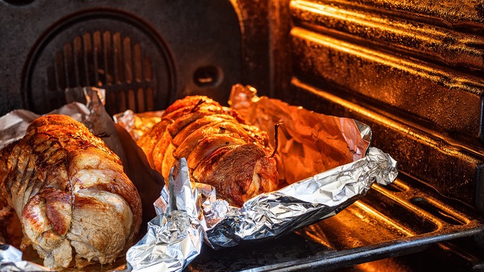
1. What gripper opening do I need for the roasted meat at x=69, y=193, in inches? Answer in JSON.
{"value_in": 4.4}
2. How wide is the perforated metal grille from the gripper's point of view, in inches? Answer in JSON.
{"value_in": 5.0}
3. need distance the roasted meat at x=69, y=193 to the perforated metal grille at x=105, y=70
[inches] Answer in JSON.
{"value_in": 12.0}
